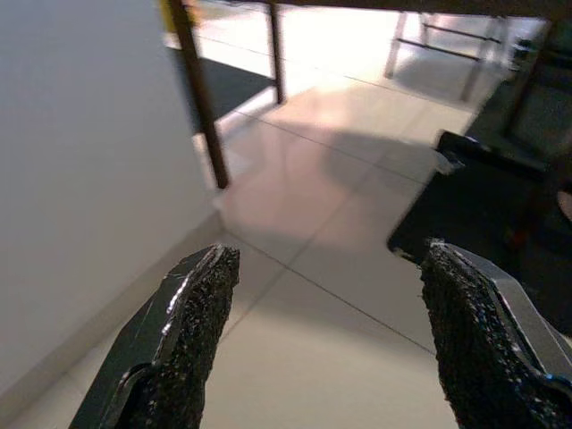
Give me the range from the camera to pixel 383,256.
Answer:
100.2 centimeters
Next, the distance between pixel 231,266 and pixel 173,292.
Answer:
2.7 centimeters
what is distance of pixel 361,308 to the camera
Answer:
89.4 centimeters
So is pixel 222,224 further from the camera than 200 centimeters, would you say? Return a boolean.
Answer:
false
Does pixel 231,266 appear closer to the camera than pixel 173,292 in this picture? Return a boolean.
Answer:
false
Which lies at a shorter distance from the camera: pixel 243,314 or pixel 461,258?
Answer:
pixel 461,258
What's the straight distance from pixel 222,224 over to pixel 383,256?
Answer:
48.5 centimeters
